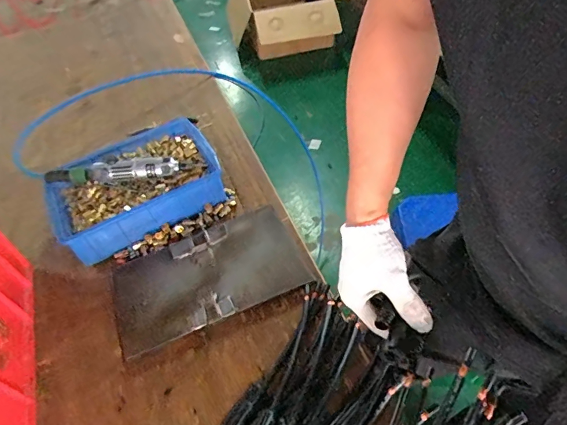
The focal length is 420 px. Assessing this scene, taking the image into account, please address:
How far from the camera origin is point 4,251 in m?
0.688

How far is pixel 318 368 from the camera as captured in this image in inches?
21.73

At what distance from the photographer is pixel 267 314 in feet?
2.070

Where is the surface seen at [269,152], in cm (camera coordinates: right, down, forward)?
(-6.4, -28.2, 198.6)

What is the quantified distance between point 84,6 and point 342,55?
1338 millimetres

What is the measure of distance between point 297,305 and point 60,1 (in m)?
1.559

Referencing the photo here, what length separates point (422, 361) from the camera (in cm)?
55.8

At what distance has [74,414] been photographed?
1.913ft

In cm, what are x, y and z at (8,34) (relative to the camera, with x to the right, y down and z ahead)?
(-91.1, -59.2, 140.4)

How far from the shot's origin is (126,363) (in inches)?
23.41

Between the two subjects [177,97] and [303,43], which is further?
[303,43]

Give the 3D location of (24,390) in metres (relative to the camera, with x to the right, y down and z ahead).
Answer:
(-0.354, 0.243, 0.578)

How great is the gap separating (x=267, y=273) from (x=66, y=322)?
327mm

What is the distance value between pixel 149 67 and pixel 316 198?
83.8 cm

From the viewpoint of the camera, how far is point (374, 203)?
1.537 ft

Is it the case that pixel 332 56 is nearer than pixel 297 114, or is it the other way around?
pixel 297 114

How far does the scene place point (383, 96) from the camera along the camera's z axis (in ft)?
1.471

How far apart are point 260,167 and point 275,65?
1.624 m

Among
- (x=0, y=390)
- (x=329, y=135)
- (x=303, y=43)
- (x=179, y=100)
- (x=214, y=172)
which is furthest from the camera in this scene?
(x=303, y=43)

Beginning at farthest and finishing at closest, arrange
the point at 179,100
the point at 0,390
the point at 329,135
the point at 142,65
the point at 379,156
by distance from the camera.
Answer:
the point at 329,135
the point at 142,65
the point at 179,100
the point at 0,390
the point at 379,156

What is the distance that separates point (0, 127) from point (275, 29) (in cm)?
141.0

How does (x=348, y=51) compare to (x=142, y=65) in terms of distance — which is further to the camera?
(x=348, y=51)

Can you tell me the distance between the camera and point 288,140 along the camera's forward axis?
2030mm
